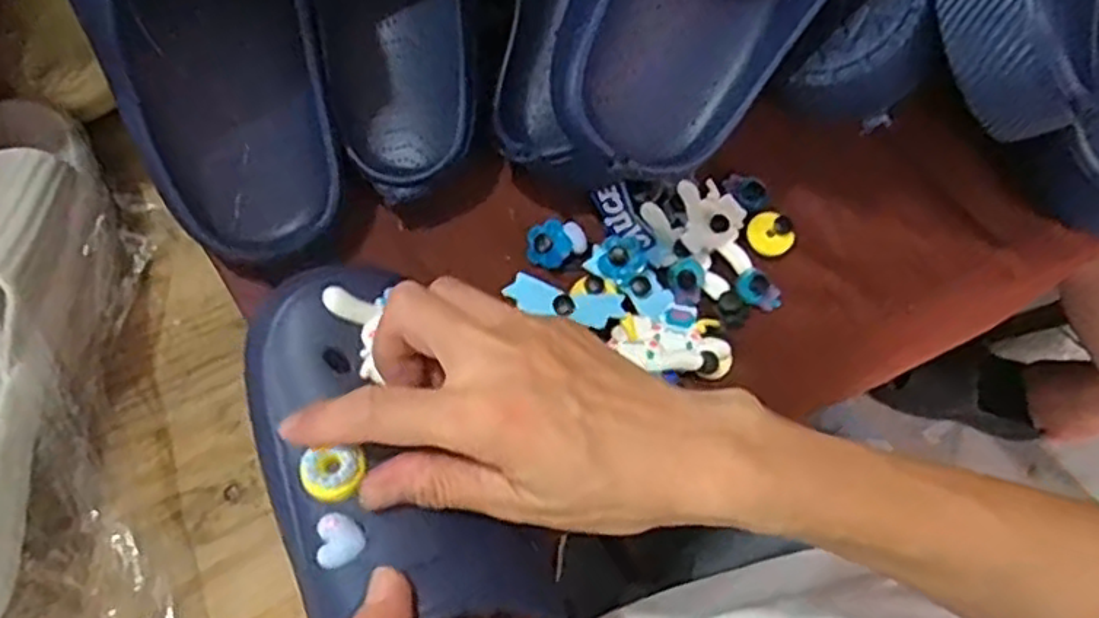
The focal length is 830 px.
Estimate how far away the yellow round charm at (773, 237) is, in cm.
43.6
